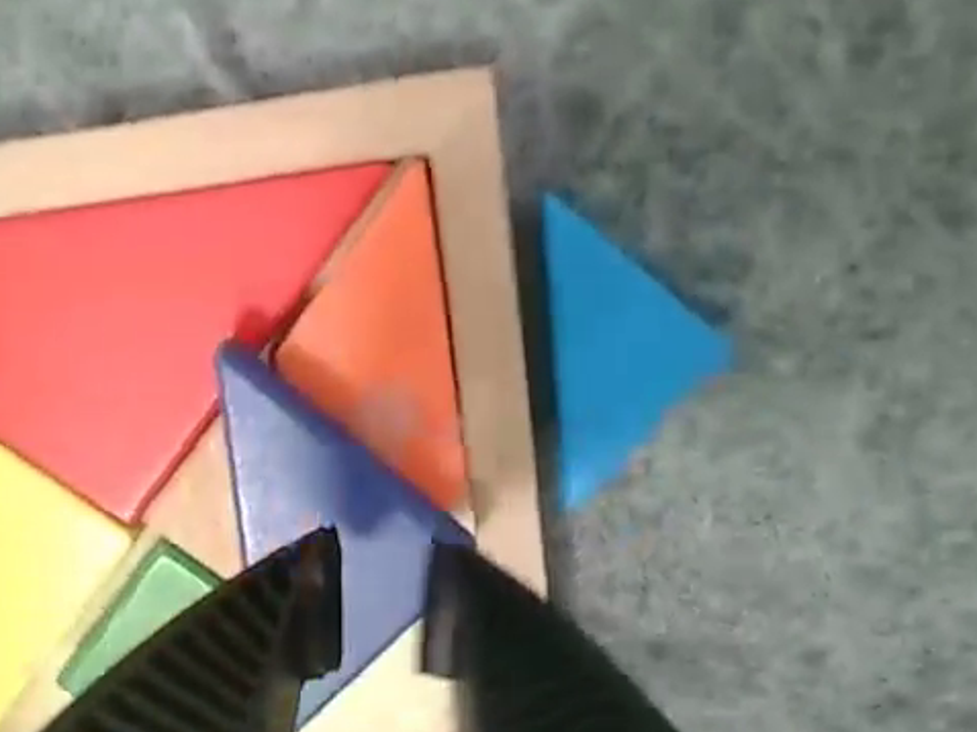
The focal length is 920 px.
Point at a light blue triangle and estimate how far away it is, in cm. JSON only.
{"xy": [614, 360], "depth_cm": 13.1}
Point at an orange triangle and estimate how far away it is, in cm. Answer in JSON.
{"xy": [389, 360], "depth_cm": 13.2}
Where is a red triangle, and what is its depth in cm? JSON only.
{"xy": [95, 322], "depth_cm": 13.3}
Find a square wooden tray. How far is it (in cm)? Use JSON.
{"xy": [156, 138], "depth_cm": 12.4}
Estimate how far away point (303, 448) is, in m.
0.13
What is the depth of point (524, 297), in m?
0.14
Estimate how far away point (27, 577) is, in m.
0.15
